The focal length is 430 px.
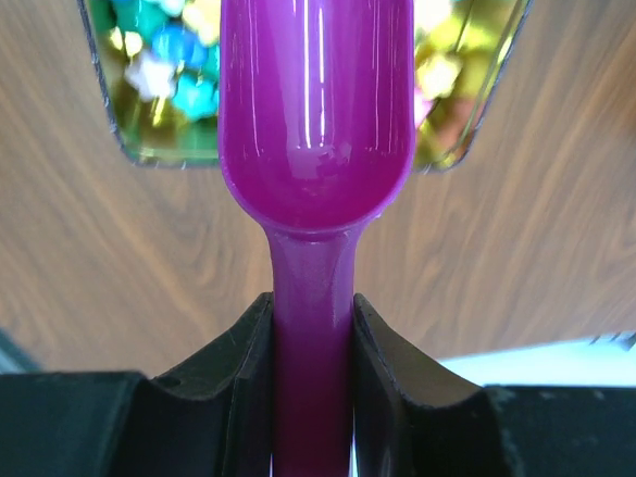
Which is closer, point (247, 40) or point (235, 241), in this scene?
point (247, 40)

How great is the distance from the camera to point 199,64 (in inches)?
7.86

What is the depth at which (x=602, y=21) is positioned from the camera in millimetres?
235

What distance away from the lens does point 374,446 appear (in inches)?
2.91

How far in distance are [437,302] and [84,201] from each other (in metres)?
0.315

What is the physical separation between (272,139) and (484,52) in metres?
0.147

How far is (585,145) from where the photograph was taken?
0.975 ft

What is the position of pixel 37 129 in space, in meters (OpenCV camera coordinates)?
(-0.154, -0.060, 0.233)

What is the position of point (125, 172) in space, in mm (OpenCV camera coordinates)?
(-118, -40, 261)

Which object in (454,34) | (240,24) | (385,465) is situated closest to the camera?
(385,465)

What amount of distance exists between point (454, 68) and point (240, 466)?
21.6cm

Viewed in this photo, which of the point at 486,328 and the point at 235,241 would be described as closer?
the point at 235,241

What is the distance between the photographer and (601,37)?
24.2cm

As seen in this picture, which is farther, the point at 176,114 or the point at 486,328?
the point at 486,328

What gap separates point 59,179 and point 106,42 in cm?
12.2

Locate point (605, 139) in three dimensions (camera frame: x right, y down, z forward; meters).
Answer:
(0.200, -0.069, 0.296)

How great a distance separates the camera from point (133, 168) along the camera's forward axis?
26.0cm

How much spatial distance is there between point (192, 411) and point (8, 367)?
468mm

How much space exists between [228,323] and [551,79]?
1.025 feet

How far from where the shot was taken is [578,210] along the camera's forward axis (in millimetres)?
347

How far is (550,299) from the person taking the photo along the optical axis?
0.444m

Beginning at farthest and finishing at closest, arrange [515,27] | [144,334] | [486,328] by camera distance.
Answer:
[486,328]
[144,334]
[515,27]

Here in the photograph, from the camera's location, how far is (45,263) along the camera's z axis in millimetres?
305
